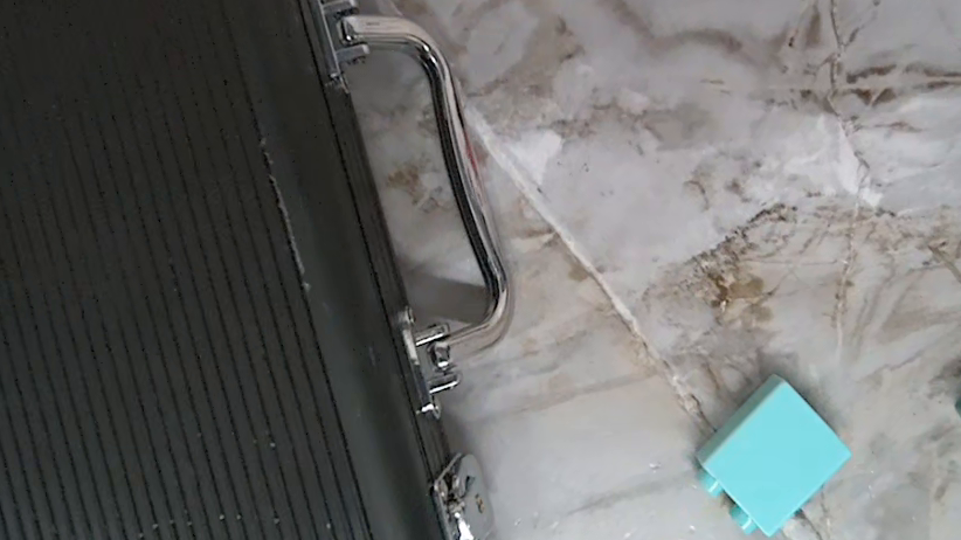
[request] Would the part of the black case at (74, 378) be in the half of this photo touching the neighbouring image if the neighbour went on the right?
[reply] no
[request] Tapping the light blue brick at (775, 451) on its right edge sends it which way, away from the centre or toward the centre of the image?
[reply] toward the centre
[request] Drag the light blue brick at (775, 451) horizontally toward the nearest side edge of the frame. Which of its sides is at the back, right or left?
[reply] left
